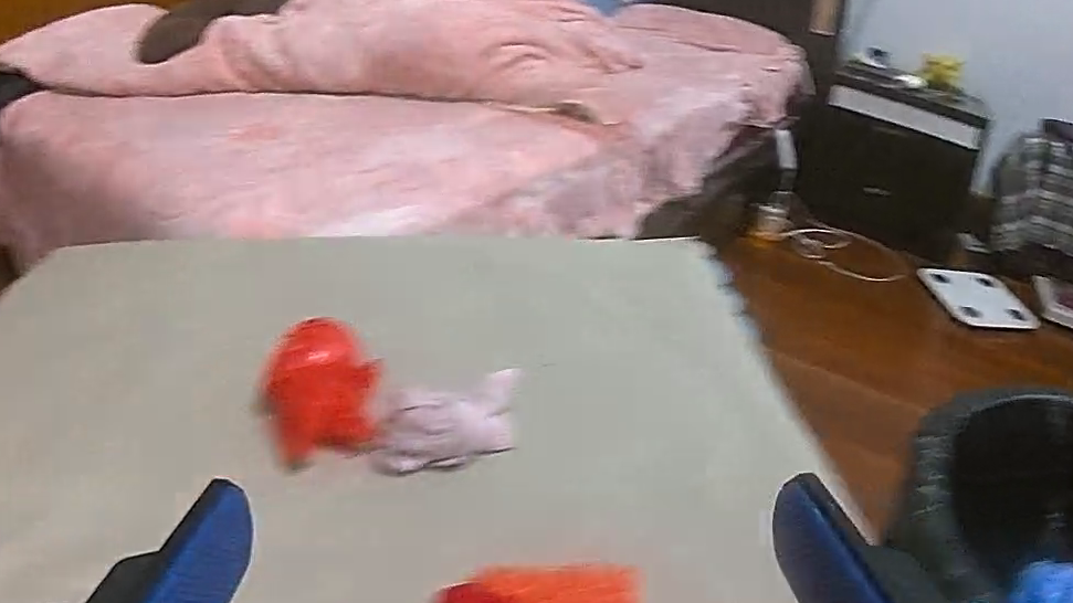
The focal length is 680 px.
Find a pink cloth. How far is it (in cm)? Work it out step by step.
Location: (422, 427)
Edge pixels: (441, 391), (456, 469)
Size in pixels = sqrt((456 - 441)^2 + (469 - 391)^2) = 79 px
Real size ≈ 4.0 cm
Depth = focal length * real size / size in pixels = 680 * 4.0 / 79 = 34.4 cm
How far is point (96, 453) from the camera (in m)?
0.315
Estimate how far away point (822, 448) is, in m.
1.071
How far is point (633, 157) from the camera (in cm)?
114.0
